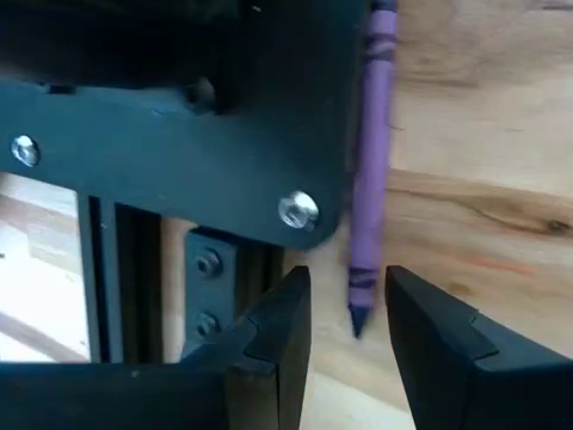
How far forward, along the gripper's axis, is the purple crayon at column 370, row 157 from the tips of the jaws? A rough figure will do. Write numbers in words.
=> six millimetres
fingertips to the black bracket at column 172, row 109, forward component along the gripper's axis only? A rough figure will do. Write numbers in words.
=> seven millimetres
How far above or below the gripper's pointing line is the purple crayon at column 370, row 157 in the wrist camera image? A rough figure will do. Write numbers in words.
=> thirty-six millimetres up
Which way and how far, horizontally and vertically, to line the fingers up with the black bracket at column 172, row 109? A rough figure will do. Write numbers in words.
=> forty-seven millimetres left / forty-eight millimetres up
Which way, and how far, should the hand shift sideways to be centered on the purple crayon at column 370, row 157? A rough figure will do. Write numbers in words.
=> four millimetres right
